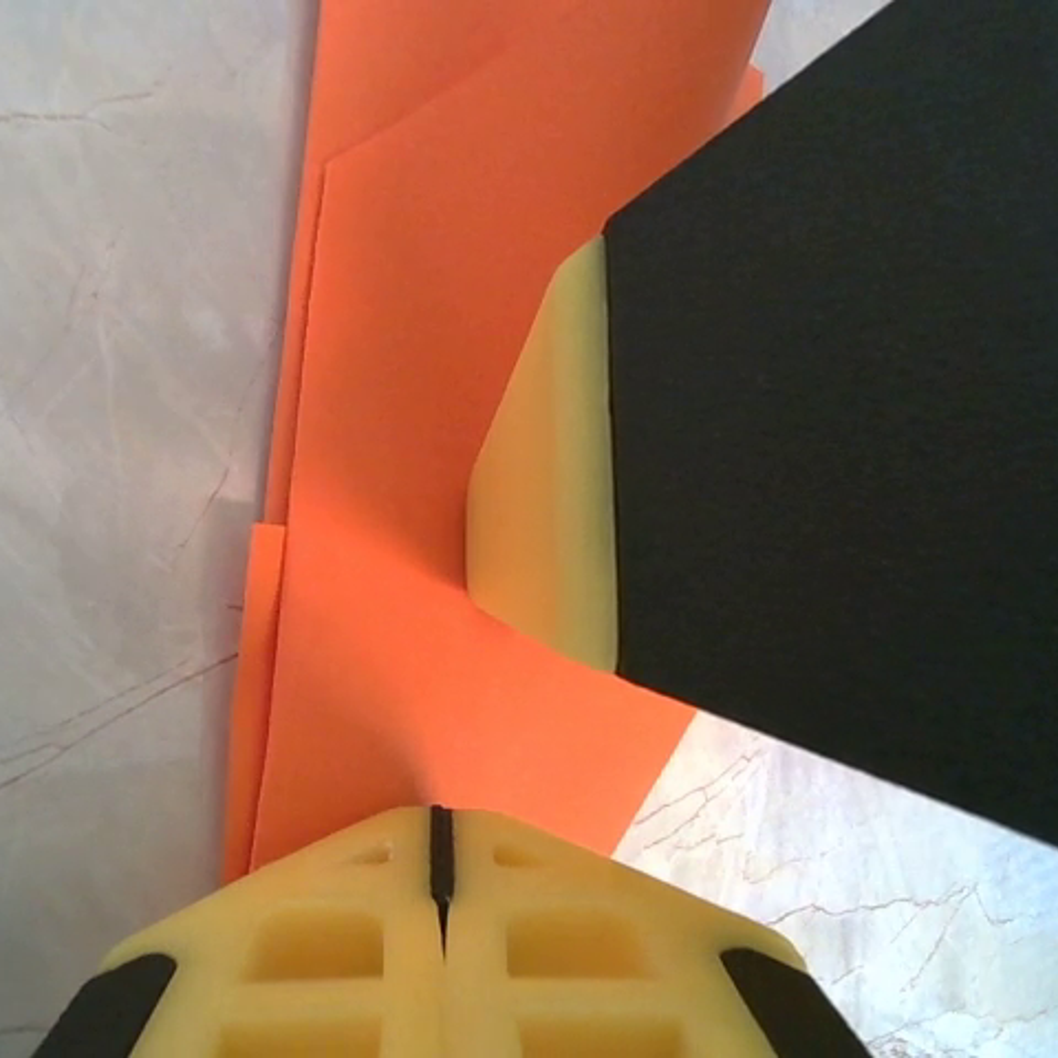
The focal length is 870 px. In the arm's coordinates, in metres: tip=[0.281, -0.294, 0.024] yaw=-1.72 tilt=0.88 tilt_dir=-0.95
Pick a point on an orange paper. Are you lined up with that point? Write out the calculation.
Orange paper: at (408, 397)
Spot straight below the gripper: (400, 846)
Offset right in the picture: about -0.001 m
Offset up in the picture: about 0.051 m
Picture right, in the arm's axes = (cos(yaw), sin(yaw)) = (cos(-1.72), sin(-1.72)) = (-0.149, -0.989)
Picture up, in the arm's axes = (-sin(yaw), cos(yaw)) = (0.989, -0.149)
Move = offset right * picture right + offset up * picture up = -0.001 * (-0.149, -0.989) + 0.051 * (0.989, -0.149) = (0.051, -0.007) m
Target = tip + move = (0.281, -0.294) + (0.051, -0.007) = (0.332, -0.301) m
Length of the move = sqrt(0.051^2 + (-0.007)^2) = 0.051 m
Lined up (within 0.02 m)? 0.051 >= 0.02, so no
